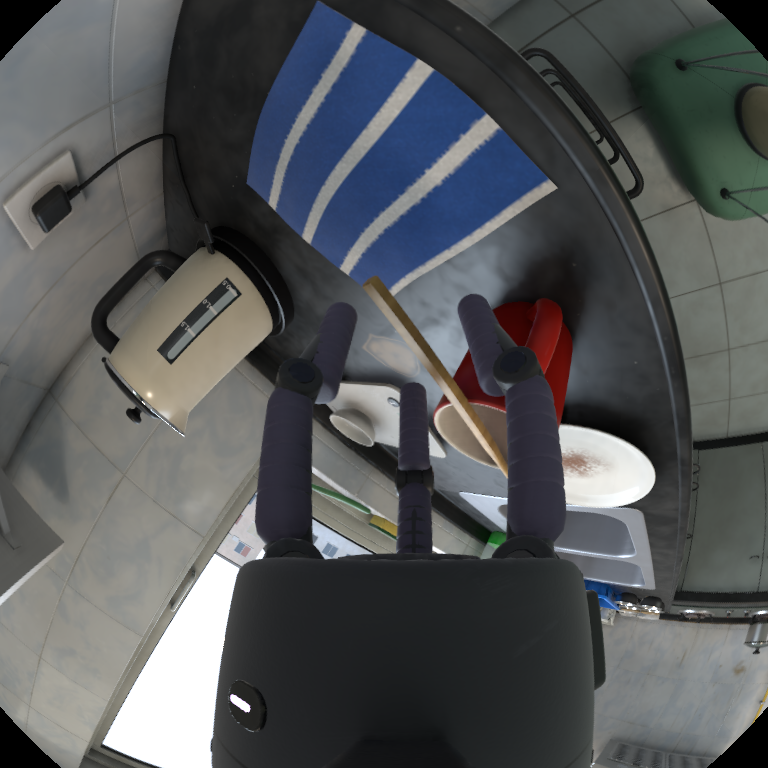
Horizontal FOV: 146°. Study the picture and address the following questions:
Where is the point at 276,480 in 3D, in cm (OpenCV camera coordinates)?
(-2.5, 2.2, 6.4)

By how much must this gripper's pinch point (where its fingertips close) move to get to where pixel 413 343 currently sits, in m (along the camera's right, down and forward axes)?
(0.002, -0.006, 0.004)

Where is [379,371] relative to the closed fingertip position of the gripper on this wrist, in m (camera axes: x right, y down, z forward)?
(-0.017, -0.004, 0.257)

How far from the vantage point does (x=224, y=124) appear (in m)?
0.175

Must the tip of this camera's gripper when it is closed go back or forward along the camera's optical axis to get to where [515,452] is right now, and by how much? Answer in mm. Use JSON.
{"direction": "back", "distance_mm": 64}

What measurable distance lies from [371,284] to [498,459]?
13.3cm

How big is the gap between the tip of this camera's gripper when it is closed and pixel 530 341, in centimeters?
5.8

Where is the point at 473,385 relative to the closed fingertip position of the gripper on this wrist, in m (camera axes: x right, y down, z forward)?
(0.038, 0.013, 0.032)

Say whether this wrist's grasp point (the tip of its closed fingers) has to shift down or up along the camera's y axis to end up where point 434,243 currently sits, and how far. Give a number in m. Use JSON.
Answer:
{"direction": "up", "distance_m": 0.087}

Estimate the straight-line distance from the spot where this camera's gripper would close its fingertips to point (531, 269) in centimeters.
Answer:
11.4

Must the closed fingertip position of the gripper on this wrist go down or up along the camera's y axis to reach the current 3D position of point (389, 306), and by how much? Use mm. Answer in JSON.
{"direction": "up", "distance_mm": 20}

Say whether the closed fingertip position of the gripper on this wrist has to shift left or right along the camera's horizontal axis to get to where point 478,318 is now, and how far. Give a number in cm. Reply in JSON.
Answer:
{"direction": "right", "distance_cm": 2.3}

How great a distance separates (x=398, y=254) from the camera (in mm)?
222

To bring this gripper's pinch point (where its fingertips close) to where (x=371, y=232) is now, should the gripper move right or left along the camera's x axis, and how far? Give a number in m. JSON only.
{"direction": "left", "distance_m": 0.021}

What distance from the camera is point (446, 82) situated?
10.0 cm

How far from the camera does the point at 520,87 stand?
85mm

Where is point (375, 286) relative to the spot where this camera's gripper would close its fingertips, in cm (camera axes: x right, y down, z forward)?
(-1.5, -2.7, -1.1)

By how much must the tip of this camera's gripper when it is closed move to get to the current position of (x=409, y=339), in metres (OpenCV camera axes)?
(0.000, -0.007, 0.004)
